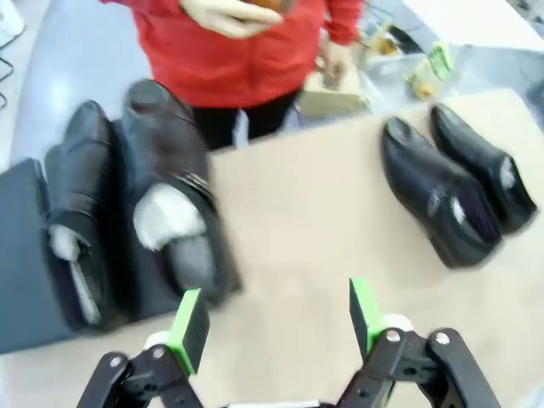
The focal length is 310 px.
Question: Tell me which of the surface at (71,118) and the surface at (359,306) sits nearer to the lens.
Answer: The surface at (359,306)

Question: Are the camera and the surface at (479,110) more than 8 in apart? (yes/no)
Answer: Yes

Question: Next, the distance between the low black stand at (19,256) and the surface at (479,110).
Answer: 32.8 in

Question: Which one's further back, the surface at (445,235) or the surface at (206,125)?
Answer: The surface at (206,125)

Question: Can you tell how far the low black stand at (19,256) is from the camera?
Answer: 12.1 in

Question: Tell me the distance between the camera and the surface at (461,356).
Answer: 3.1 in

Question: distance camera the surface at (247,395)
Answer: 13.8 in

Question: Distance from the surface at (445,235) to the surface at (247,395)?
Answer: 13.3 in

